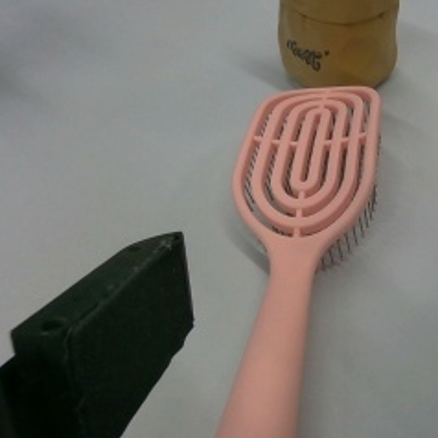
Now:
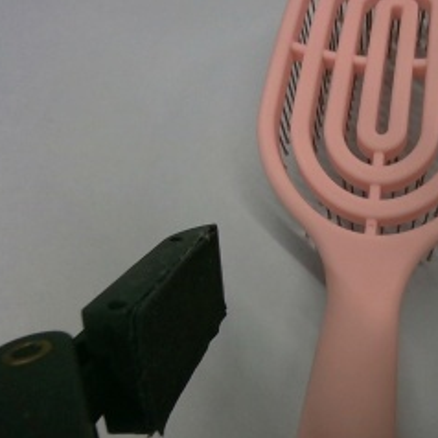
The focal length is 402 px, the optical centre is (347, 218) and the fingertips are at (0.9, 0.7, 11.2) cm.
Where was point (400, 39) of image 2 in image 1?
[317, 131]
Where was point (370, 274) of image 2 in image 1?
[294, 259]
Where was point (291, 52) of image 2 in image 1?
[253, 141]
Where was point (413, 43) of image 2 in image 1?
[324, 132]
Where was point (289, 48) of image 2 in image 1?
[252, 139]
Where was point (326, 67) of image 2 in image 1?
[274, 148]
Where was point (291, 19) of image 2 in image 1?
[254, 124]
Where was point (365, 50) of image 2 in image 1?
[297, 138]
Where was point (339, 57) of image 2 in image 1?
[281, 143]
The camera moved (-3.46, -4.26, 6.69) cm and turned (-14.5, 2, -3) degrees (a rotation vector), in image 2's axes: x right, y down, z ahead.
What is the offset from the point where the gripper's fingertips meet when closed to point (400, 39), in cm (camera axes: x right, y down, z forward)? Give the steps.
Match in image 1: (317, 131)
Lens distortion: small
With the camera's turn undone = (317, 131) rotated by (14.5, -2, 3) degrees = (307, 13)
Parallax in x = 307 - 400 = -93 px
Pixels from centre = 307 - 347 = -40 px
Depth = (focal length * move right - pixels from centre * move ahead) / parallax = (402 * (-3.46) - (-40) * 6.69) / (-93) = (-1390.92 - (-267.6)) / (-93) = -1123.32 / (-93) = 12.1 cm
Right of the camera = (x - centre x) * depth / focal length = (400 - 347) * 12.1 / 402 = 1.6 cm
Down from the camera = (y - centre y) * depth / focal length = (39 - 218) * 12.1 / 402 = -5.4 cm
From the fingertips = (right, down, depth) - fingertips = (1.6, -5.4, 12.1) - (0.9, 0.7, 11.2) = (0.7, -6.1, 0.9) cm
Between the fingers? no
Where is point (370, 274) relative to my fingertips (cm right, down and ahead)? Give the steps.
Match in image 1: (294, 259)
Lens distortion: small
With the camera's turn undone = (294, 259) rotated by (14.5, -2, 3) degrees = (280, 153)
Parallax in y = 153 - 274 = -121 px
Pixels from centre = 153 - 218 = -65 px
Depth = (focal length * move down - pixels from centre * move ahead) / parallax = (402 * (-4.26) - (-65) * 6.69) / (-121) = (-1712.52 - (-434.85)) / (-121) = -1277.67 / (-121) = 10.6 cm
Right of the camera = (x - centre x) * depth / focal length = (370 - 347) * 10.6 / 402 = 0.6 cm
Down from the camera = (y - centre y) * depth / focal length = (274 - 218) * 10.6 / 402 = 1.5 cm
From the fingertips = (right, down, depth) - fingertips = (0.6, 1.5, 10.6) - (0.9, 0.7, 11.2) = (-0.3, 0.8, -0.6) cm
Between the fingers? yes
